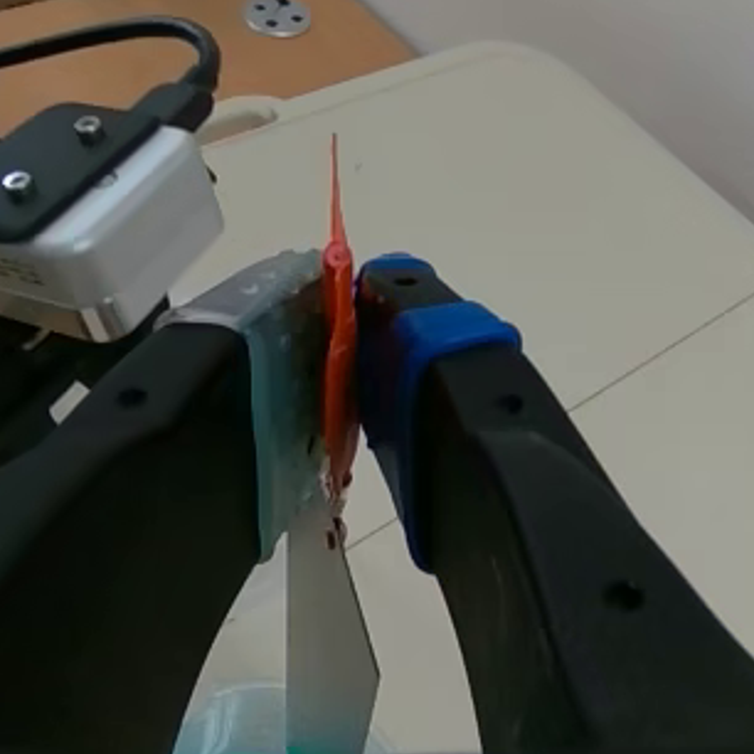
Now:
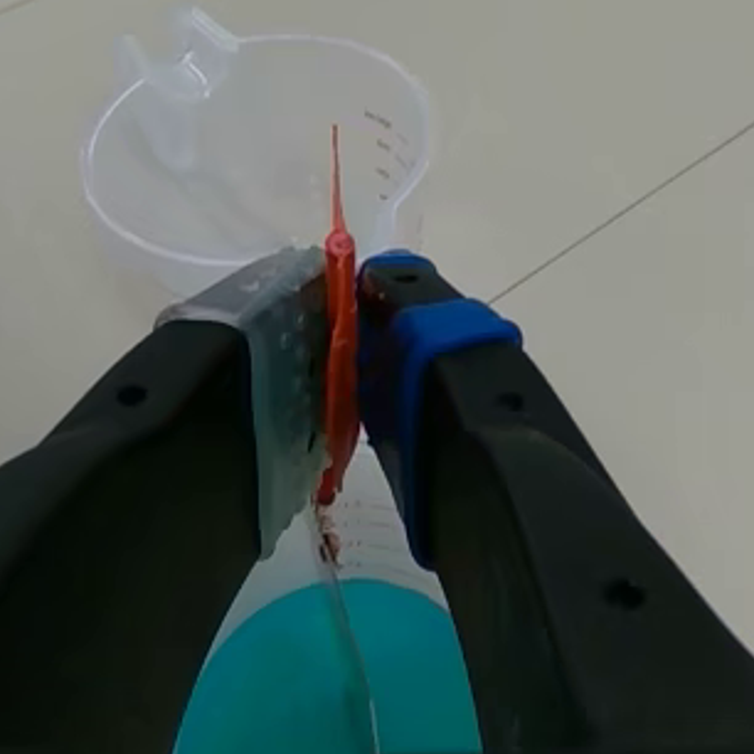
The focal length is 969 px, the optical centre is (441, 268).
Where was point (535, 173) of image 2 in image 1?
hidden
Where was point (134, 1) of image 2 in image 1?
hidden
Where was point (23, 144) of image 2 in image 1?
hidden
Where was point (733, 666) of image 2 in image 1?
on the gripper
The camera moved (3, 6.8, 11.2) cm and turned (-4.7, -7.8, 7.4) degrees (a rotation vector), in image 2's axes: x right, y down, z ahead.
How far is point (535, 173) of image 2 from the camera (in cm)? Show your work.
Match in image 1: hidden, so can't triangulate
Depth by eye ≈ 37.2 cm
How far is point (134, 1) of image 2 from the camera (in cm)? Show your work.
Match in image 1: hidden, so can't triangulate
Depth by eye ≈ 43.2 cm
